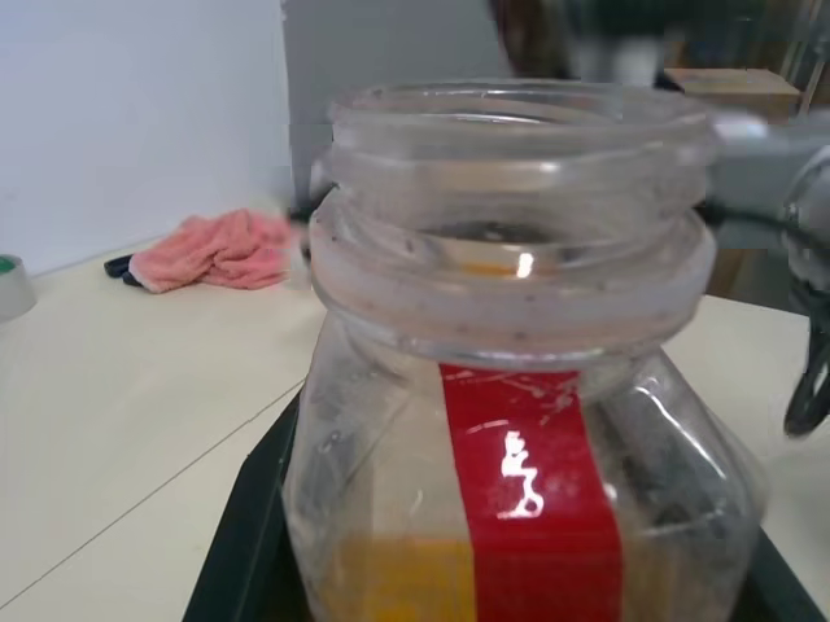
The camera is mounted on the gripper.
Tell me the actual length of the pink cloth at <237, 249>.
Estimated 6.4 inches.
